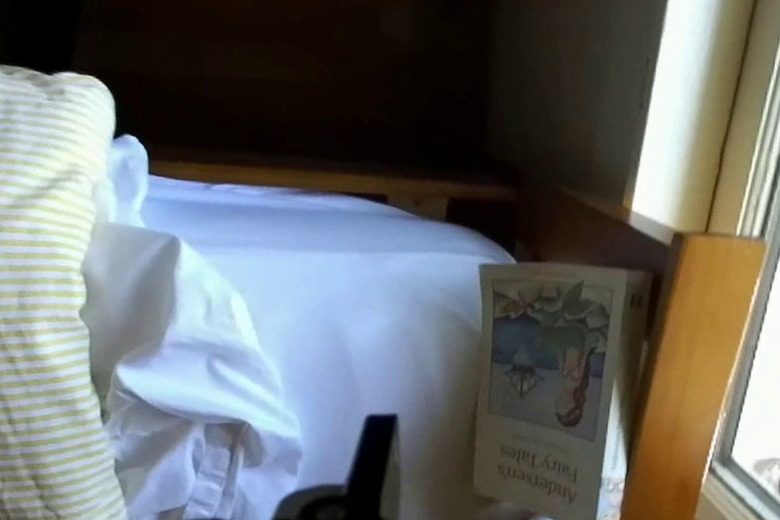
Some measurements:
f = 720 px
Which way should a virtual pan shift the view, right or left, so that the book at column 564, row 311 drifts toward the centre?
Right.
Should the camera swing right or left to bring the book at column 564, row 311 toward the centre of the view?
Right.
